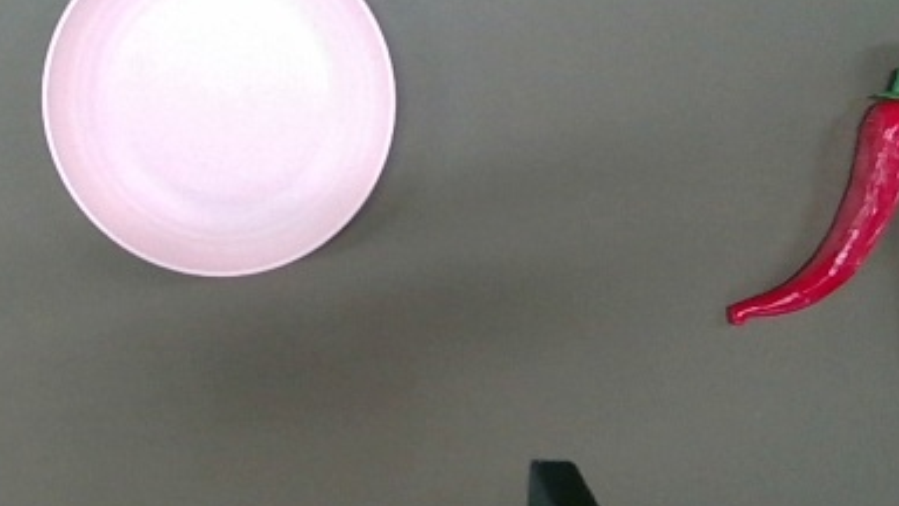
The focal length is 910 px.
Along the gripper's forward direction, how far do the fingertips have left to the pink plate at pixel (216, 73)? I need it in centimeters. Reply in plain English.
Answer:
About 36.6 cm, forward only.
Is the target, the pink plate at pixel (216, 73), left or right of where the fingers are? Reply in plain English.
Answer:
Left for the pink plate at pixel (216, 73).
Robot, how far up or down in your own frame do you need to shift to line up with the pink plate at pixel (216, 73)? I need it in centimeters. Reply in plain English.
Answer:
Roughly 6.7 cm up.
